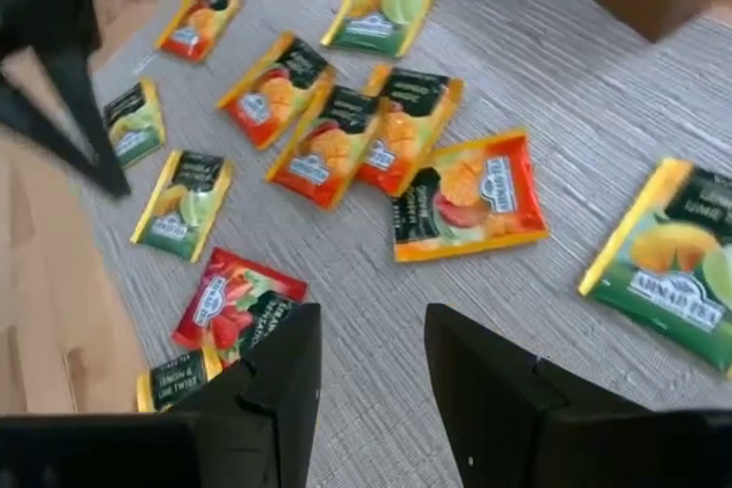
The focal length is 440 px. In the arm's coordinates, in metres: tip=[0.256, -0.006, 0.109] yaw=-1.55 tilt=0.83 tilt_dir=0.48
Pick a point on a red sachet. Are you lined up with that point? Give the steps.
Red sachet: pixel (236, 301)
Spot straight below the gripper: (471, 364)
Gap right in the image ~ -0.137 m
Gap up in the image ~ 0.042 m
Image right, in the arm's axes = (cos(yaw), sin(yaw)) = (cos(-1.55), sin(-1.55)) = (0.021, -1.000)
Image up, in the arm's axes = (-sin(yaw), cos(yaw)) = (1.000, 0.021)
Move = gap right * image right + gap up * image up = -0.137 * (0.021, -1.000) + 0.042 * (1.000, 0.021) = (0.039, 0.138) m
Target = tip + move = (0.256, -0.006) + (0.039, 0.138) = (0.295, 0.132) m
Length of the move = sqrt(0.039**2 + 0.138**2) = 0.143 m
Lined up (within 0.02 m)? 0.143 >= 0.02, so no
